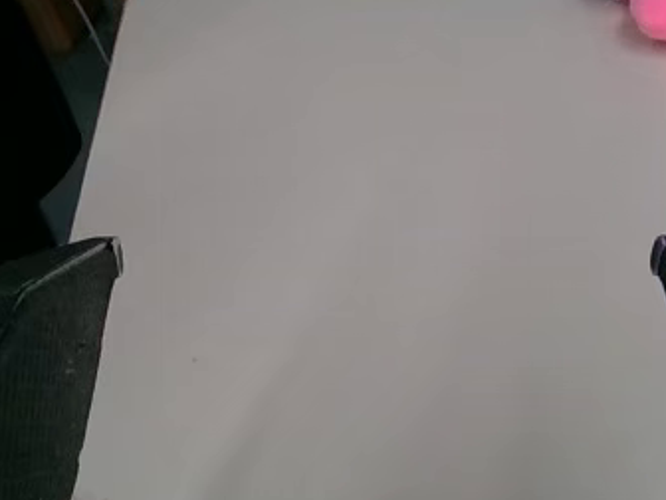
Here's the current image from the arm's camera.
Question: In three-dimensional space, how far apart are the spot at 213,381 and the spot at 16,304 in millimeters?
Answer: 177 millimeters

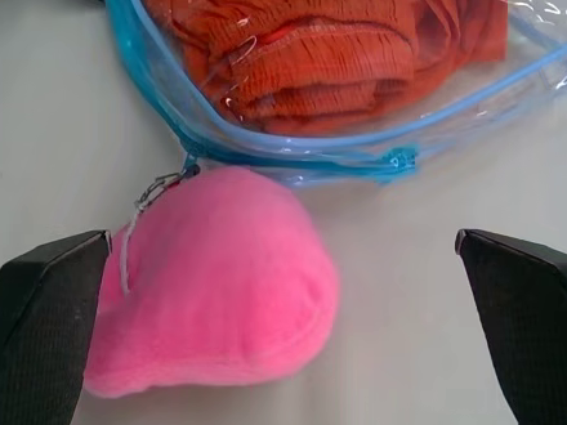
Question: In three-dimensional space, how far apart are the spot at 217,238 and the spot at 302,313 in millimeters?
Answer: 35 millimeters

